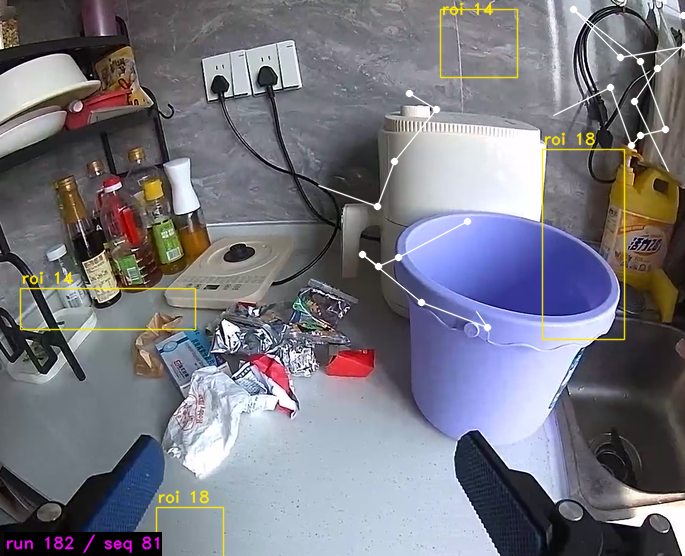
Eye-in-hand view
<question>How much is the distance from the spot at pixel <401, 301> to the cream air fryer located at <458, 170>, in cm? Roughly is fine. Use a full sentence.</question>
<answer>As the crow flies, the spot at pixel <401, 301> to the cream air fryer located at <458, 170> is 18 cm.</answer>
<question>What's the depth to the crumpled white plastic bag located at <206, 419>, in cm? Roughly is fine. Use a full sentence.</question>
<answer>The distance from the camera to the crumpled white plastic bag located at <206, 419> comes out to 32 cm.</answer>
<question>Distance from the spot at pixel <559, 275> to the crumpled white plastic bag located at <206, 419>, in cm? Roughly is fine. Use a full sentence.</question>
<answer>A string stretched from the crumpled white plastic bag located at <206, 419> to the spot at pixel <559, 275> would measure 38 cm.</answer>
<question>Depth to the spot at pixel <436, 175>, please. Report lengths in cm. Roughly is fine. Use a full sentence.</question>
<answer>The estimated depth of the spot at pixel <436, 175> from the camera is 37 cm.</answer>
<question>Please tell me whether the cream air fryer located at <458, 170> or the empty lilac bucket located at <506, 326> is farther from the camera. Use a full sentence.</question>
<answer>When the cream air fryer located at <458, 170> and the empty lilac bucket located at <506, 326> are compared by camera distance, the farther is the cream air fryer.</answer>
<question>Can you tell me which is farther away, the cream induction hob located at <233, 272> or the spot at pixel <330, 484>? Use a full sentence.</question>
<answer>In this photo, of the cream induction hob located at <233, 272> and the spot at pixel <330, 484>, the more distant one is the cream induction hob located at <233, 272>.</answer>
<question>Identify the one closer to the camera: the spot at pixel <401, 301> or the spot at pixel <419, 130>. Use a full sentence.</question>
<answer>Checking the spot at pixel <401, 301> against the spot at pixel <419, 130>, the one with less depth is the spot at pixel <419, 130>.</answer>
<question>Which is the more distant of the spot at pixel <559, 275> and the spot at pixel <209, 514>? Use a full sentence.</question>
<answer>Ranking the spot at pixel <559, 275> and the spot at pixel <209, 514> by depth, the farther comes out as the spot at pixel <559, 275>.</answer>
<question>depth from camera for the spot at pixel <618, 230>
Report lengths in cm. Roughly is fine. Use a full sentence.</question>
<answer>From the lens, the spot at pixel <618, 230> is about 49 cm away.</answer>
